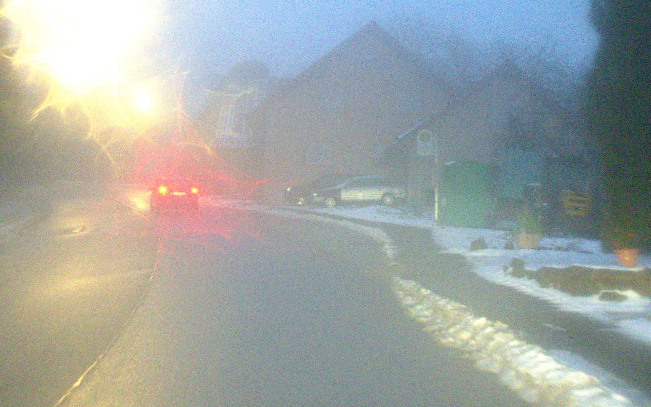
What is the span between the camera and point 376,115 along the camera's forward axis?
195 feet

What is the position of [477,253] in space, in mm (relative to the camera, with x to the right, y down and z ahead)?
(3015, 1055, 22722)

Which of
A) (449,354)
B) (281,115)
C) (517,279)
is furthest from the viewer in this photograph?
(281,115)

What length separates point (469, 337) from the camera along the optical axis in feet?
36.0

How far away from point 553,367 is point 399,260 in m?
13.9

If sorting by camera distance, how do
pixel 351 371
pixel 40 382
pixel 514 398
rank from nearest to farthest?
pixel 514 398, pixel 40 382, pixel 351 371

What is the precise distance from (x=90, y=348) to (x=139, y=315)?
8.86 ft

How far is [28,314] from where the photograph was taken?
13388 mm

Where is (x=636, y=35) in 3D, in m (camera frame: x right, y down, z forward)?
(6.06, -3.14, 22.44)

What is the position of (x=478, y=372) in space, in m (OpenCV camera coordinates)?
(1.29, 1.43, 9.69)

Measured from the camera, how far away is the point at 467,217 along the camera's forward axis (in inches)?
1367

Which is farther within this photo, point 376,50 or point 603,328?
point 376,50

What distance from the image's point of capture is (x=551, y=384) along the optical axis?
27.4ft

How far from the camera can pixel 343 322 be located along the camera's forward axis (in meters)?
13.2

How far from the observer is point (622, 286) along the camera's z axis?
13.7m

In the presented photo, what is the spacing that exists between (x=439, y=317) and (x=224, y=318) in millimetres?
2471

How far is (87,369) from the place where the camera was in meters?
9.57

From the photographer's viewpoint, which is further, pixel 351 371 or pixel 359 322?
pixel 359 322

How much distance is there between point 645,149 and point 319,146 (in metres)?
37.8

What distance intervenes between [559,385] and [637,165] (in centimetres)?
1477

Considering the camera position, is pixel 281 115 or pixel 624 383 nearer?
pixel 624 383

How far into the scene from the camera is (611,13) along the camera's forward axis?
2308 centimetres

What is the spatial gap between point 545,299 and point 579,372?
6.47 m
